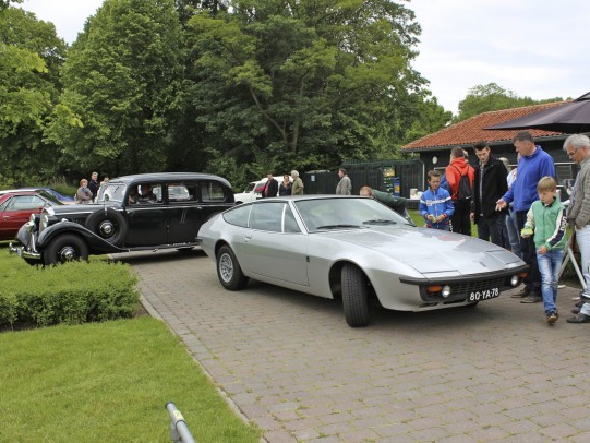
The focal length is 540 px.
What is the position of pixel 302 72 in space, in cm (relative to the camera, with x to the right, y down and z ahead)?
(43, -837, 3055)

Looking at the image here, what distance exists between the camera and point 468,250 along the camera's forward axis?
5.97 meters

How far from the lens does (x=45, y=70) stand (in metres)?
8.96

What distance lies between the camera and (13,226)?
604 inches

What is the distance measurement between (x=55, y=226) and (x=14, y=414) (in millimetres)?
7277

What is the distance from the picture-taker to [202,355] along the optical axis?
5239 millimetres

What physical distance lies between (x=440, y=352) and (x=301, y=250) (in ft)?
7.26

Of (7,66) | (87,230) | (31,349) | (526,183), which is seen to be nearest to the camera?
(31,349)

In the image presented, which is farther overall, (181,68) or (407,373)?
(181,68)

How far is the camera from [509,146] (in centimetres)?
2472

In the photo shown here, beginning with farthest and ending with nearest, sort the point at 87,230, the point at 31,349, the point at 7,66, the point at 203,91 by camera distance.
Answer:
the point at 203,91 > the point at 87,230 > the point at 7,66 > the point at 31,349

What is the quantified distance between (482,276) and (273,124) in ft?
91.5

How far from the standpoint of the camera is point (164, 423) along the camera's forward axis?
12.0 ft

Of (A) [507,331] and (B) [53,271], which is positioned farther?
(B) [53,271]

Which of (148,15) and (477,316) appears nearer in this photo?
(477,316)

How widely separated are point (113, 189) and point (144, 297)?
463 cm

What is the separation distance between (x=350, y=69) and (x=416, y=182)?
9.37 meters

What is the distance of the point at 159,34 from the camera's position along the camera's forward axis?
3382 centimetres

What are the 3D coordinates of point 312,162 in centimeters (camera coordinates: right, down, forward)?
(103, -350, 3200)

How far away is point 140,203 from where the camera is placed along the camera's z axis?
11.7 meters

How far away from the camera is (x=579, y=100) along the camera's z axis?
8576mm

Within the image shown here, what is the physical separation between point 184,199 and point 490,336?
8.26m

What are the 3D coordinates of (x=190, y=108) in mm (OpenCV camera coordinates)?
(-6751, -7277, 35011)
